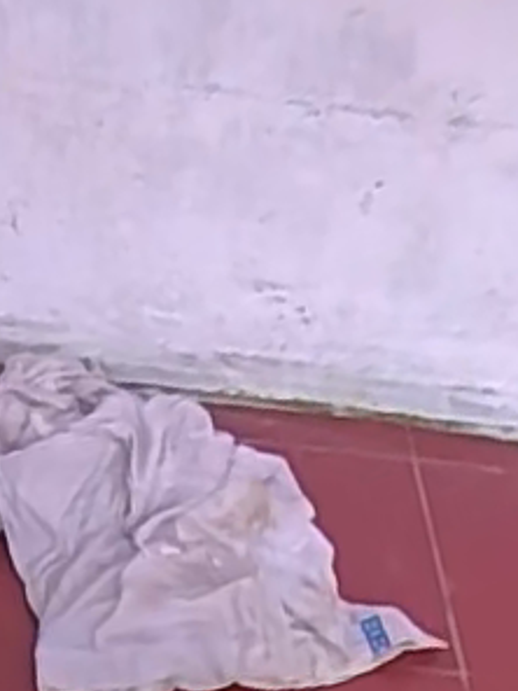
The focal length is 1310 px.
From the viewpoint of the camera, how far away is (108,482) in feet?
2.723

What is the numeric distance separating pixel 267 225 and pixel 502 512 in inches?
10.27

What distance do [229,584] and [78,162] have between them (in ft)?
0.953

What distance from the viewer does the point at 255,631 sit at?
0.781 metres

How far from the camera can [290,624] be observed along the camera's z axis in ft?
2.648

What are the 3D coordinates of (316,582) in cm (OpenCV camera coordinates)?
(3.6, 15.2, 84.5)

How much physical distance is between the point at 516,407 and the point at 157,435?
1.012 ft

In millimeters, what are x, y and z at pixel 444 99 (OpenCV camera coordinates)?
(119, -159, 864)

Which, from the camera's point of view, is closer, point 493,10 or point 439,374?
point 493,10

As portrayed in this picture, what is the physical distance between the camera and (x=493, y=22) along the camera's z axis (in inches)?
33.18

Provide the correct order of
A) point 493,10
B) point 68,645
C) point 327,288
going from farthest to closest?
1. point 327,288
2. point 493,10
3. point 68,645

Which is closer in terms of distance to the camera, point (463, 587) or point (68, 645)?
point (68, 645)

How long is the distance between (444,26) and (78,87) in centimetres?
23.4

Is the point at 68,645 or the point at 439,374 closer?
the point at 68,645

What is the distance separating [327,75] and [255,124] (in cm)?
5.5

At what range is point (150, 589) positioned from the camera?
79.8 centimetres

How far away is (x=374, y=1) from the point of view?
0.837 m

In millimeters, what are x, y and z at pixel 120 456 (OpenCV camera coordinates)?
(-89, 71, 832)

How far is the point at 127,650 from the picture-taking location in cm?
76.9

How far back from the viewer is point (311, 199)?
0.896 m

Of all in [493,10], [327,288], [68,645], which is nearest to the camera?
[68,645]

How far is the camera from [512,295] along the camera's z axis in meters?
0.954

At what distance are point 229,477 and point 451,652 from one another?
177 mm
